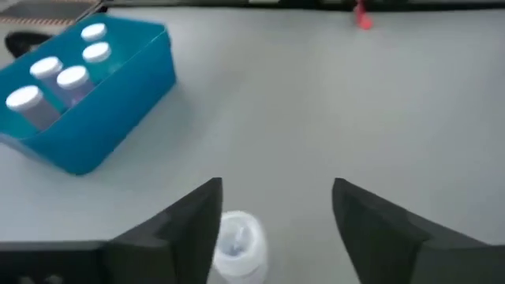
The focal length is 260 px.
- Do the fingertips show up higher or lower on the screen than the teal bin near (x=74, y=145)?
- Lower.
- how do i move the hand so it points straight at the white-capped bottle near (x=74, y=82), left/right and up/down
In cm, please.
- Left by 18.8 cm, up by 2.8 cm.
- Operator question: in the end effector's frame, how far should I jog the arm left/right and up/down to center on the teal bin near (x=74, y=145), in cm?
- Left by 17.6 cm, down by 2.5 cm.
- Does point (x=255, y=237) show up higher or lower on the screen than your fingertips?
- Lower.
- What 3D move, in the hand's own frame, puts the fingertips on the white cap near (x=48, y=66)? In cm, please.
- Left by 22.7 cm, up by 4.2 cm, forward by 17.9 cm.
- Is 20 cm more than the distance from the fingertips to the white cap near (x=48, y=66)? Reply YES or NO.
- NO.
